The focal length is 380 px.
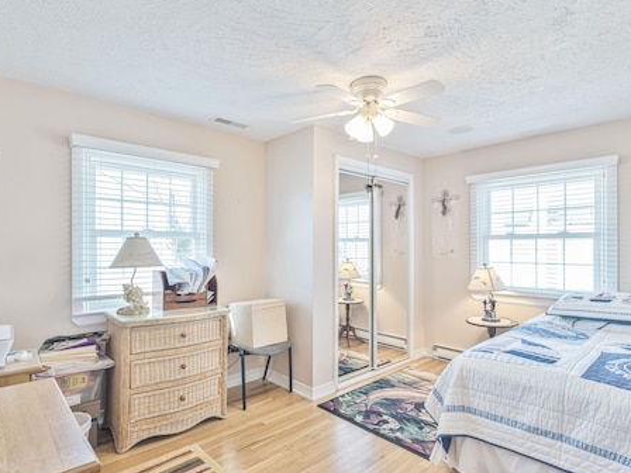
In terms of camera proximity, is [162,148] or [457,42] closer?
[457,42]

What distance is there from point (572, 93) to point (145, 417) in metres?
3.82

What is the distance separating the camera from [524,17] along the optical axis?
1921 millimetres

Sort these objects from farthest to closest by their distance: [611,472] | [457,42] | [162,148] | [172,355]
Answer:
[162,148]
[172,355]
[457,42]
[611,472]

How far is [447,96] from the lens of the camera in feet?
9.50

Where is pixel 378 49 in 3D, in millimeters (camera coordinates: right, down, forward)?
(343, -1041, 2172)

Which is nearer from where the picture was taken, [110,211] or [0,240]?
[0,240]

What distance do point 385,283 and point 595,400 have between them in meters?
2.94

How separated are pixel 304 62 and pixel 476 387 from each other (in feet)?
7.00

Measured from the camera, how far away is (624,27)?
2032 millimetres

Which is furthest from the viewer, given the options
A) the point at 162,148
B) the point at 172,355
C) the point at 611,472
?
the point at 162,148

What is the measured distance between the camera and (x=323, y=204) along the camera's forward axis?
3.50 m

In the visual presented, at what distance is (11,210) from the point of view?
2446mm

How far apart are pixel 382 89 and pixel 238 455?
257cm

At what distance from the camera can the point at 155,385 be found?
2.60 m

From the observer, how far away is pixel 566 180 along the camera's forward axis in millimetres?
3818

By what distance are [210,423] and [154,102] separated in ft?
8.25

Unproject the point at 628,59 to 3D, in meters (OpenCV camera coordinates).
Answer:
(1.85, -1.05, 2.39)

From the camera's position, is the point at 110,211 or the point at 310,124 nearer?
the point at 110,211

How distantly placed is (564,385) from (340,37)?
2100 millimetres

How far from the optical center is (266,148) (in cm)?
395

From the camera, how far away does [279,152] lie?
3.79 m

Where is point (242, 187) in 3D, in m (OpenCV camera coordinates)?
(-0.74, -0.48, 3.78)
